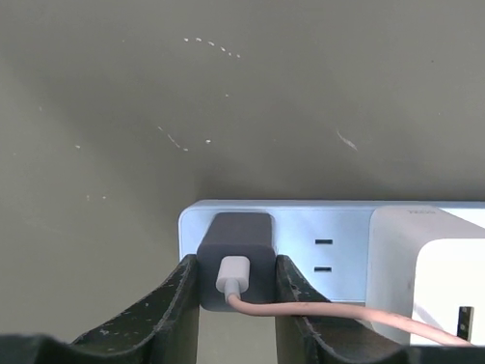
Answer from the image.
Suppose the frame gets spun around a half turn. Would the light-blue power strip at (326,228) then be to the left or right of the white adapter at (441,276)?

right

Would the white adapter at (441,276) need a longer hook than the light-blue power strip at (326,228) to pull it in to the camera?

no

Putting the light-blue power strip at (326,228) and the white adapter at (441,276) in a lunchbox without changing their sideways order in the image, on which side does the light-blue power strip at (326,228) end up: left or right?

left

